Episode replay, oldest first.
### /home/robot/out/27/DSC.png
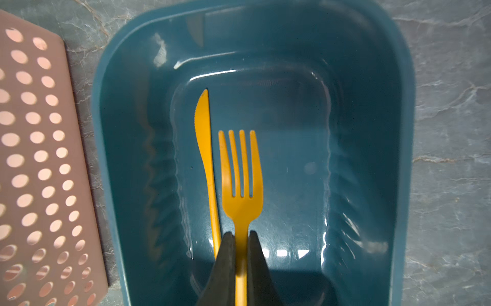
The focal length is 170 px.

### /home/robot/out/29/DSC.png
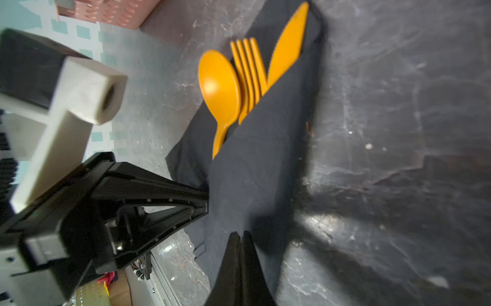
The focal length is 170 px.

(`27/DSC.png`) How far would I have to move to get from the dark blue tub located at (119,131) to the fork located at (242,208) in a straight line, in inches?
Around 3.5 in, point to point.

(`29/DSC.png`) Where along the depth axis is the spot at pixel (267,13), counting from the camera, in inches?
The depth is 3.6 in.

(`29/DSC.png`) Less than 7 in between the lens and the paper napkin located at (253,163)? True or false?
True

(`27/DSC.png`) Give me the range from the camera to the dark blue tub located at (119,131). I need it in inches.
It's roughly 4.3 in from the lens.

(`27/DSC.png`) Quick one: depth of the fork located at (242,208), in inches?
The camera is 3.6 in from the fork located at (242,208).

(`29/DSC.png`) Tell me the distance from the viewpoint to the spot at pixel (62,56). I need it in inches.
It's about 3.5 in away.

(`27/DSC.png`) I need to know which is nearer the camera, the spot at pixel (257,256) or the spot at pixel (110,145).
The spot at pixel (257,256) is closer.

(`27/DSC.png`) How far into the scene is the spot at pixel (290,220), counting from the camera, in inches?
Approximately 6.1 in.

